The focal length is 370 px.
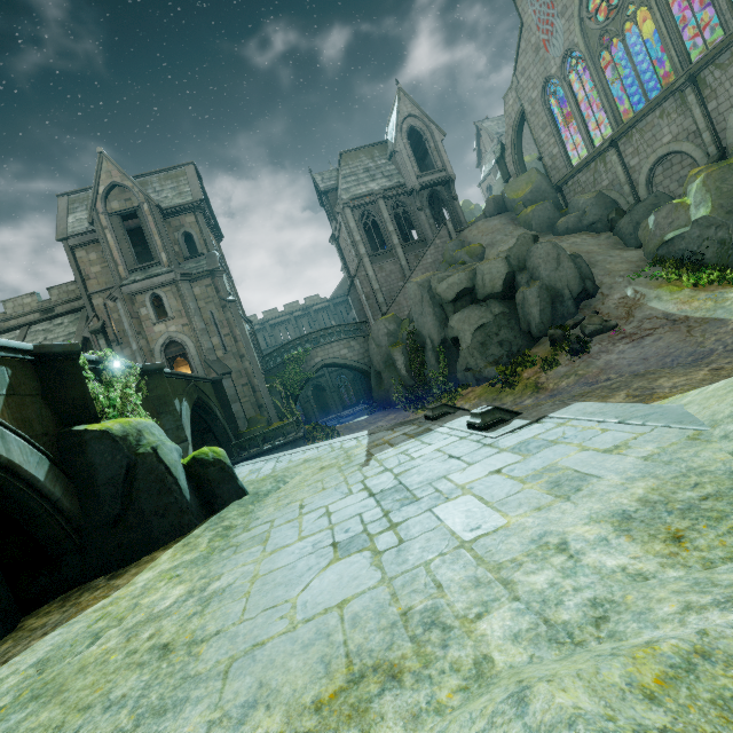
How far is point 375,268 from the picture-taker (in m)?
33.6

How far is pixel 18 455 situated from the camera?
21.1 ft

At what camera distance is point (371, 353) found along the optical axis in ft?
94.0

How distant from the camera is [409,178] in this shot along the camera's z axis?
111 ft

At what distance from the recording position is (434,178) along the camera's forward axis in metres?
34.3

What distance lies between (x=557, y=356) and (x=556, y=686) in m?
17.5

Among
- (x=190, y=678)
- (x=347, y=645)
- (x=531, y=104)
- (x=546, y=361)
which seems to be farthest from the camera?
(x=531, y=104)

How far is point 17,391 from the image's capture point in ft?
23.4

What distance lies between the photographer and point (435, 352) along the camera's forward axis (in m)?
24.5

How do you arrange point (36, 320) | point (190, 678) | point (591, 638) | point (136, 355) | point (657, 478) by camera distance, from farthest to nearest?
point (36, 320)
point (136, 355)
point (657, 478)
point (190, 678)
point (591, 638)

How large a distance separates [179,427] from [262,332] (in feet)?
124

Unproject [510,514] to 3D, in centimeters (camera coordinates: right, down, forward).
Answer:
(152, 157, 388)

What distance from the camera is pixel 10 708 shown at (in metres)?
3.76

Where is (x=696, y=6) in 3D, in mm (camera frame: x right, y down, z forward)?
(27131, -29577, 30094)

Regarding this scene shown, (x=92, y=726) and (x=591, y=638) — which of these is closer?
(x=591, y=638)

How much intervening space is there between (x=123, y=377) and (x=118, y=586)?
6.41m

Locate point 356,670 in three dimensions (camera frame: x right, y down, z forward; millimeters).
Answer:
(-69, 2144, 2584)

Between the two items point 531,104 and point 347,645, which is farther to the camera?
point 531,104

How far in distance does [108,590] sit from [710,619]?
789 cm

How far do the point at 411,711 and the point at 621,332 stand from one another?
1750 centimetres

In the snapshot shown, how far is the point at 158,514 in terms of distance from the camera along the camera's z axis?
7578 millimetres

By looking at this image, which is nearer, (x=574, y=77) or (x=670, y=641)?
(x=670, y=641)

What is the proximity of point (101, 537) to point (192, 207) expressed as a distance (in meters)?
25.6
